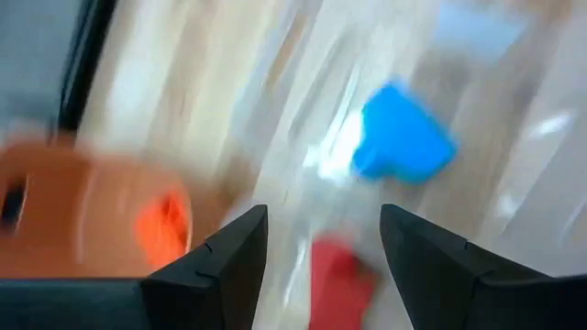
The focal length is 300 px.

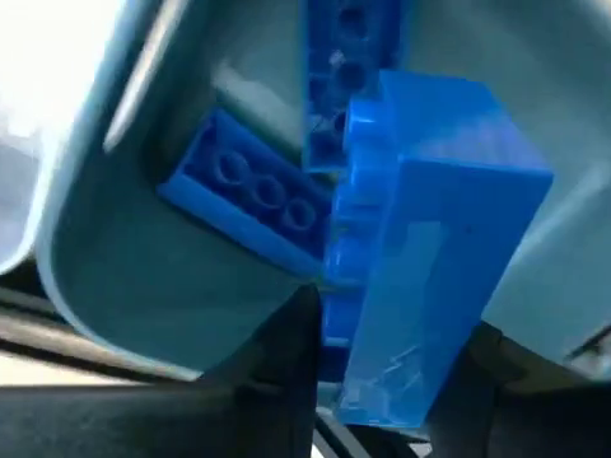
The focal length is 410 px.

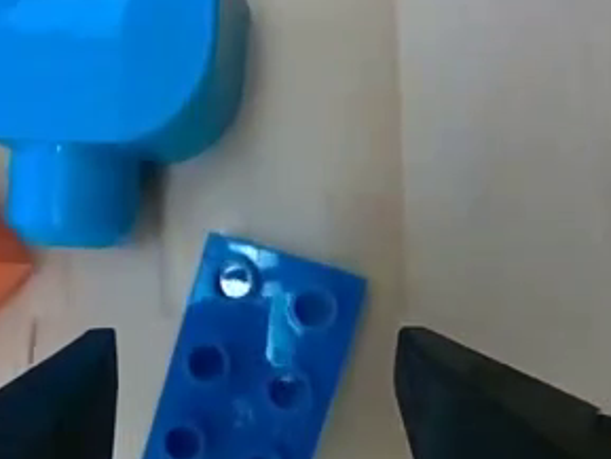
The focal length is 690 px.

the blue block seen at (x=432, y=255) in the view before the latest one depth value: 6.2cm
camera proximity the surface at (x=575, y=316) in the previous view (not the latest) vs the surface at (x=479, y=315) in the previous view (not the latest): The surface at (x=479, y=315) in the previous view (not the latest)
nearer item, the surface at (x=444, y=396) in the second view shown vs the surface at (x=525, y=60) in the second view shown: The surface at (x=444, y=396) in the second view shown
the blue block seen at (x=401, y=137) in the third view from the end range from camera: 18.8cm
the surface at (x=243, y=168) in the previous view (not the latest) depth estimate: 14.5cm
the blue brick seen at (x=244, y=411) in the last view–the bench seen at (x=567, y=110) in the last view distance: 9.0cm
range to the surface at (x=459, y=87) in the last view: 15.2cm
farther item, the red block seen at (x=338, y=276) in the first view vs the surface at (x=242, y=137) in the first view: The surface at (x=242, y=137) in the first view
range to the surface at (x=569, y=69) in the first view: 19.7cm
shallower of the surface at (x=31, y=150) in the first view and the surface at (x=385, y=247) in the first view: The surface at (x=385, y=247) in the first view
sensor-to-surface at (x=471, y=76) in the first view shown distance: 21.4cm
